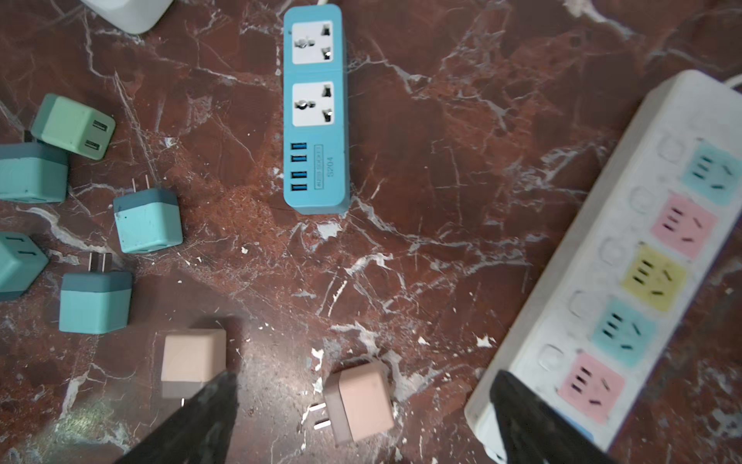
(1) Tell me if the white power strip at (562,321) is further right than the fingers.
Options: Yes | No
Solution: Yes
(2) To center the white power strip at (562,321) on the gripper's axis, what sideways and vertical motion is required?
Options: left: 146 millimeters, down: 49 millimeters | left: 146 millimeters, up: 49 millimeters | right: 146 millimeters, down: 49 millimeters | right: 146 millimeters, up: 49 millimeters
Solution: right: 146 millimeters, down: 49 millimeters
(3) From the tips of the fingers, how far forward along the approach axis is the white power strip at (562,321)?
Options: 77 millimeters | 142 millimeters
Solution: 77 millimeters
